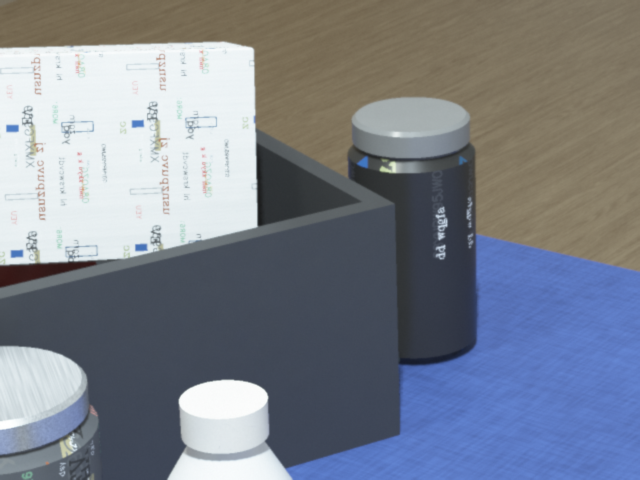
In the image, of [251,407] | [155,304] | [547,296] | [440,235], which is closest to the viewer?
[251,407]

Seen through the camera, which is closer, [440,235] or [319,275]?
[319,275]

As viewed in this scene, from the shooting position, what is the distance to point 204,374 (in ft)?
3.370

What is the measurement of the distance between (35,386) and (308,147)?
9.750ft

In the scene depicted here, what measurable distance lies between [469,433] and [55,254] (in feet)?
0.716

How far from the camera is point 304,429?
1.066 m

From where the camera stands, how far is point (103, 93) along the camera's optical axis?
1.052 meters

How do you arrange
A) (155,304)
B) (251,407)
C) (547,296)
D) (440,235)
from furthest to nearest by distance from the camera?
(547,296)
(440,235)
(155,304)
(251,407)

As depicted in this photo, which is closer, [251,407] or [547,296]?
[251,407]

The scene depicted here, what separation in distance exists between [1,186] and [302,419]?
17.8 centimetres

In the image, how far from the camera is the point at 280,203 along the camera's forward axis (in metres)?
1.131

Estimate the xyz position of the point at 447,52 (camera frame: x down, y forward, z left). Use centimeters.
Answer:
(-36.3, 436.3, -24.7)

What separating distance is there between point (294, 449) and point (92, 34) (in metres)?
3.561

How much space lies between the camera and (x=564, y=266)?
1.289 m

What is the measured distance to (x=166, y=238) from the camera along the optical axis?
1068 millimetres

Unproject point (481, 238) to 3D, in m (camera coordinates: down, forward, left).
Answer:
(-0.001, 1.333, -0.095)

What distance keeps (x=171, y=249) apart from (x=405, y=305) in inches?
7.28

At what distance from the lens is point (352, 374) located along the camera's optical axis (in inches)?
42.13

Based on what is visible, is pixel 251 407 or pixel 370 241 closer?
pixel 251 407

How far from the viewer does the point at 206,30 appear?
14.964 feet

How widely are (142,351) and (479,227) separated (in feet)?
8.233

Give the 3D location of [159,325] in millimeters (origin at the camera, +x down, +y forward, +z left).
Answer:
(38, 1007, 72)

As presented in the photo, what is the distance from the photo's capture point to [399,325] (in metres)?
1.159
